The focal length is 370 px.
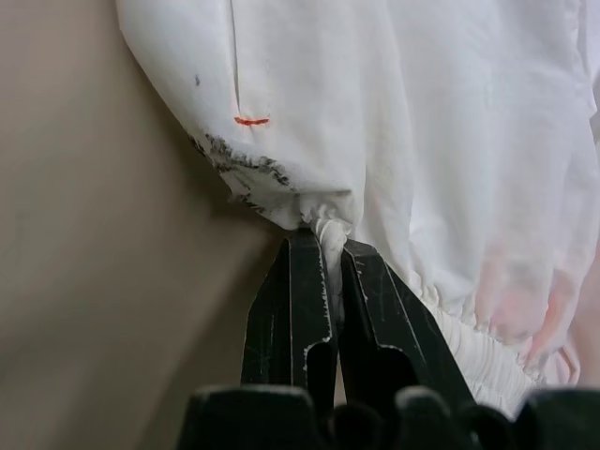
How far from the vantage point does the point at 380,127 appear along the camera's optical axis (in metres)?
0.100

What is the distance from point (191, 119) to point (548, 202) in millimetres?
141

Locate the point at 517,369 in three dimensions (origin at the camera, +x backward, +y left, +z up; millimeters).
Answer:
(-143, -87, -57)

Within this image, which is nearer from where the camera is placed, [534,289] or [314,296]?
[314,296]

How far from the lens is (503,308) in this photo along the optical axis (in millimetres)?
136

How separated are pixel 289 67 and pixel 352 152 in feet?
0.082

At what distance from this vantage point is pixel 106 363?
8.1 cm

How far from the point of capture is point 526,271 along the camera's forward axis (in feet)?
0.455

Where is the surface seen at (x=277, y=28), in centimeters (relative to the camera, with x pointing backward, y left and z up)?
(-8.5, 0.4, 4.5)

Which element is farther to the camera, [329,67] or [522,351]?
[522,351]

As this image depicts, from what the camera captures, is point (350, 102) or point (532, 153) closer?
point (350, 102)

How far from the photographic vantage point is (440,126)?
0.377 feet

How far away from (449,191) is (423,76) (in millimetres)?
37

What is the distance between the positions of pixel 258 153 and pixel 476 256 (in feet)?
0.279

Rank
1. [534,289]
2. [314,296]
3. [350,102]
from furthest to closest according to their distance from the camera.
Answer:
[534,289] > [350,102] > [314,296]

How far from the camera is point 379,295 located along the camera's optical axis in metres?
0.069

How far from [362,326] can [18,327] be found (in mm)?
66

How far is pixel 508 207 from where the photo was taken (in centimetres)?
13.7

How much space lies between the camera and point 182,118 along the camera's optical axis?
7.4cm

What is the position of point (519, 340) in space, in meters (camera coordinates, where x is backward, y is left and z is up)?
(-0.143, -0.087, -0.045)

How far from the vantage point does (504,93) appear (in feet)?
0.437

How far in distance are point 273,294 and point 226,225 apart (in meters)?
0.034

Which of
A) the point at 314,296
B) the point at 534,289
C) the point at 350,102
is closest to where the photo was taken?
the point at 314,296
